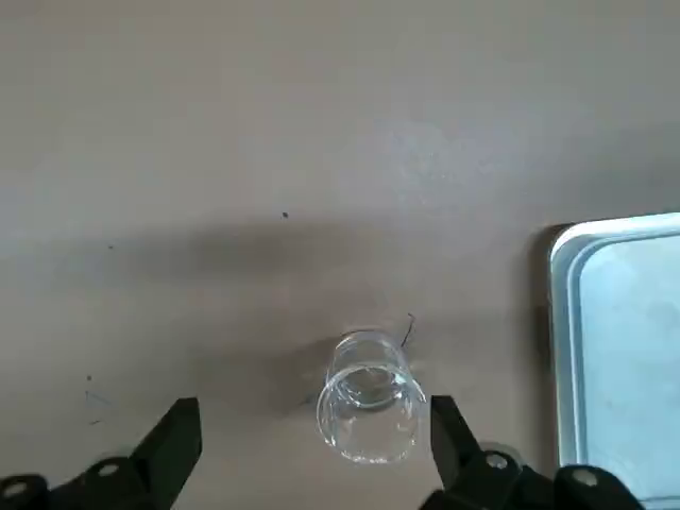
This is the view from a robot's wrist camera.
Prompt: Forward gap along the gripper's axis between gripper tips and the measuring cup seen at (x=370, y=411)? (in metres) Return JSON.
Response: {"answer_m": 0.085}

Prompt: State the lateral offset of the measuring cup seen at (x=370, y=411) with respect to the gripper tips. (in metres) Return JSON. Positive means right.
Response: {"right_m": 0.026}

